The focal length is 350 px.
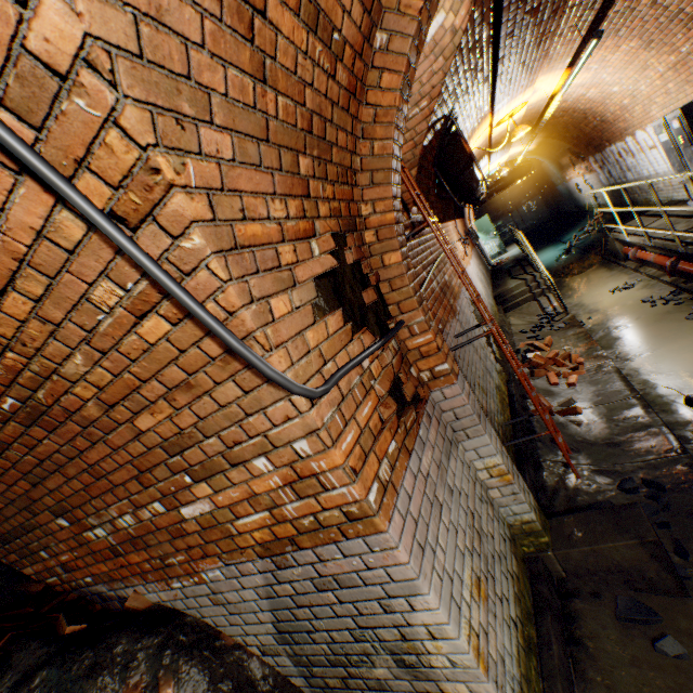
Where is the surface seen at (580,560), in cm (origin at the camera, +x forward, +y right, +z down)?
(263, 178, 163)

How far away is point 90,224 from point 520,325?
363 inches

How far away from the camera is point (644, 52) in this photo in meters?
5.70

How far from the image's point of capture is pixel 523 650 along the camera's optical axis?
2.05m

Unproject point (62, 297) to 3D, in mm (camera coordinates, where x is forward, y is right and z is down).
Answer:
(1230, -1009, -175)

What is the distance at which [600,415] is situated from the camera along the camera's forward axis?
4.55 m

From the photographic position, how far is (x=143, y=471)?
6.24ft

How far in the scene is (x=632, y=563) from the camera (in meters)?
2.50

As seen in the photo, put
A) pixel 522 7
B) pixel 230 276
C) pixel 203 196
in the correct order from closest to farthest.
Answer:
1. pixel 203 196
2. pixel 230 276
3. pixel 522 7

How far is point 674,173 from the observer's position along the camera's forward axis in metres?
7.18

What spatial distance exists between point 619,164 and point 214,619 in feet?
45.4

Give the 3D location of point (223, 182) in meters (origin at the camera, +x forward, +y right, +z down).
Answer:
(1.12, -0.40, -0.53)

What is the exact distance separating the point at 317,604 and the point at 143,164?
215cm

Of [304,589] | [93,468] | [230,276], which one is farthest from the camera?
[93,468]

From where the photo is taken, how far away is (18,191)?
96cm

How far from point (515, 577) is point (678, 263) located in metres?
7.08

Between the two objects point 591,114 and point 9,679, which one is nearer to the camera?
point 9,679

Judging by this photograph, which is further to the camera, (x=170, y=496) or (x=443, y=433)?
(x=443, y=433)

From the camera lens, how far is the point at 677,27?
4.88 m

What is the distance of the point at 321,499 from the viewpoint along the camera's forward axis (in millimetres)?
1560

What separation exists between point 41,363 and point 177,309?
79 cm

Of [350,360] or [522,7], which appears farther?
[522,7]

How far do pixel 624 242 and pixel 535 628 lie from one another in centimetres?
994
